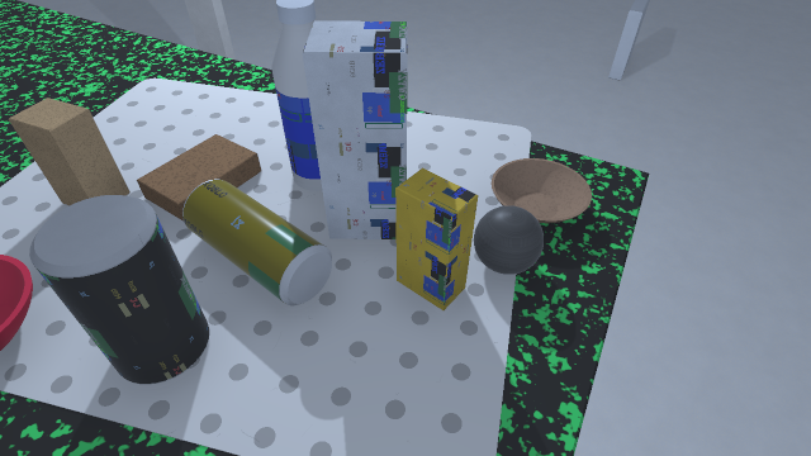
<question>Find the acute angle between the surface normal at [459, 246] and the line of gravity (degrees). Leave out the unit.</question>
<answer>90</answer>
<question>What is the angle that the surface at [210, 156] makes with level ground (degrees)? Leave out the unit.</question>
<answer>0</answer>
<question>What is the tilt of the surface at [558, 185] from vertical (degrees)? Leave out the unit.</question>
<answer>48</answer>
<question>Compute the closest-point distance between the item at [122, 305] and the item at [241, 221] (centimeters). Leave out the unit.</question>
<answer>4</answer>
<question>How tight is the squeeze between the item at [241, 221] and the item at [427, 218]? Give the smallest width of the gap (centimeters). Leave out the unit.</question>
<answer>5</answer>
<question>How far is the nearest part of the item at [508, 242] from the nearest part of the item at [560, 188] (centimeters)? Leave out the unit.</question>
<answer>1</answer>
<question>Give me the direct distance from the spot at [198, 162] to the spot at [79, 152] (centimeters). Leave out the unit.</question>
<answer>10</answer>
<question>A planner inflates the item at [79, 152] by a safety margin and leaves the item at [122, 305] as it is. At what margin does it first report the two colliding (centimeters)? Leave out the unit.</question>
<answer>15</answer>
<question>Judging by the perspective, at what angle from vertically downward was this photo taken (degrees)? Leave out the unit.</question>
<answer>46</answer>
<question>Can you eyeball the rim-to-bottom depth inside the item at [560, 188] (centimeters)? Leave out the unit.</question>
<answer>2</answer>
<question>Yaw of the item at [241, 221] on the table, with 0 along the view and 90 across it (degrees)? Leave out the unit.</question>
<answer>51</answer>
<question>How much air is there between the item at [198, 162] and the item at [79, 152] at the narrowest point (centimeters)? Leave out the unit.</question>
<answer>2</answer>
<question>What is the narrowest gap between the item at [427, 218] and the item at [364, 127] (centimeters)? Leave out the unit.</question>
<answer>3</answer>
